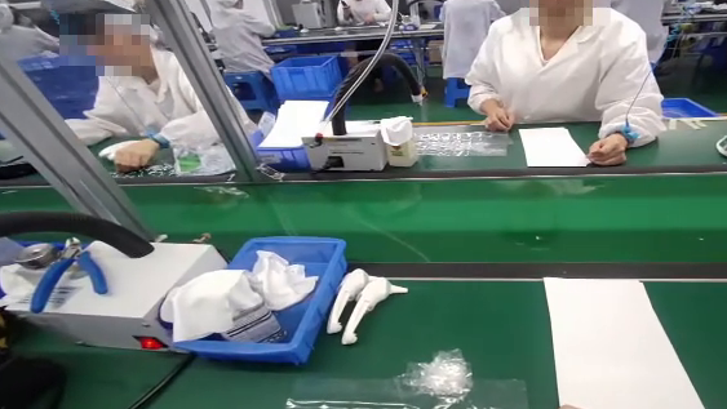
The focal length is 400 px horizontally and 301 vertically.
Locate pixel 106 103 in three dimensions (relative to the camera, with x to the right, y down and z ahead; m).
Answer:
(-0.809, -0.427, 1.459)

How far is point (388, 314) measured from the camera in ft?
1.612

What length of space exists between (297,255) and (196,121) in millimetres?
695

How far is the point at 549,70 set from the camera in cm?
94.7

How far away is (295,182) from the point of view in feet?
3.030

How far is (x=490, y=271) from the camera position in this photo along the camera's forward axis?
526 millimetres

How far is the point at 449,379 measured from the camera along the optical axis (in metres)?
0.381

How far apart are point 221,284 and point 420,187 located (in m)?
0.636

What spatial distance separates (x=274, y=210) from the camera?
3.307 feet

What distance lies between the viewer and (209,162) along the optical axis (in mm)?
1022

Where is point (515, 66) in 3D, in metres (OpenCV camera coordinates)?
(0.382, -0.460, 0.979)

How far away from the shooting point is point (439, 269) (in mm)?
539

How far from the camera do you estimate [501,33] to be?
99.7cm

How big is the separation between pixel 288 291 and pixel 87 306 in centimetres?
20.0

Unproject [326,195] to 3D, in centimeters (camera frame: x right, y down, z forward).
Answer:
(-7.8, -2.6, 94.6)
